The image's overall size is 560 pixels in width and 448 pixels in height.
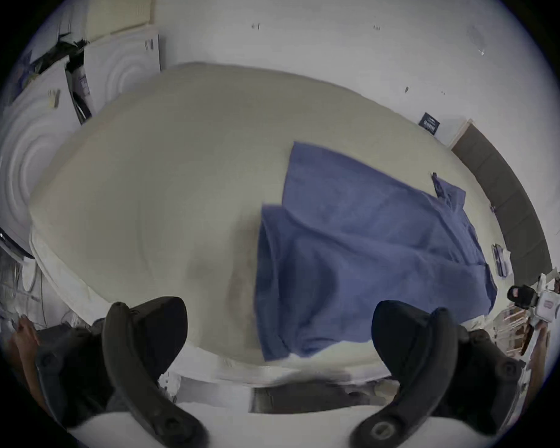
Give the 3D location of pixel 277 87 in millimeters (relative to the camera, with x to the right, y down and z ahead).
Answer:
(-12, -505, 510)

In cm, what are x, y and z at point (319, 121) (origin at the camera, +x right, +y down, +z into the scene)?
(10.2, -26.8, 39.5)

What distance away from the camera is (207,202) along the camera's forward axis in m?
0.218

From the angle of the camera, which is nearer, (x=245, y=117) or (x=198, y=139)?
(x=198, y=139)

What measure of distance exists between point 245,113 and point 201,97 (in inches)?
7.04

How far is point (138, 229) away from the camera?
17.9 cm

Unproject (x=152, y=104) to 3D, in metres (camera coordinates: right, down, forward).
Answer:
(-0.381, -0.354, 0.338)

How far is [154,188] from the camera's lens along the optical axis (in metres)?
0.209

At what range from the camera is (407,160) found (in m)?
0.412

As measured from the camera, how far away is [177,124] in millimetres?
294

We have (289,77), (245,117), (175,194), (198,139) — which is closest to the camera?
(175,194)

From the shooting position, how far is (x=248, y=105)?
0.378 meters

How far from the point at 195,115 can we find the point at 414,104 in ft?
4.185

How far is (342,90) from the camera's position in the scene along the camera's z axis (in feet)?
2.363

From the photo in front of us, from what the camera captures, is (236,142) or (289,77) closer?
(236,142)

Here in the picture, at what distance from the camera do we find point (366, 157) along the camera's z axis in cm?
34.9

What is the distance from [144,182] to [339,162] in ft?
1.121

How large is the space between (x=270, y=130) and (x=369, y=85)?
3.062 ft

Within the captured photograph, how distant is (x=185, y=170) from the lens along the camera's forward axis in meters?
0.236

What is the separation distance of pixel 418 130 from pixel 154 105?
4.152 ft

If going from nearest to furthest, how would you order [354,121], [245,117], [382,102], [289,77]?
[245,117], [354,121], [289,77], [382,102]

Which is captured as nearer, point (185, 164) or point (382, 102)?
point (185, 164)

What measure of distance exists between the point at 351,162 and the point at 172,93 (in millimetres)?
587
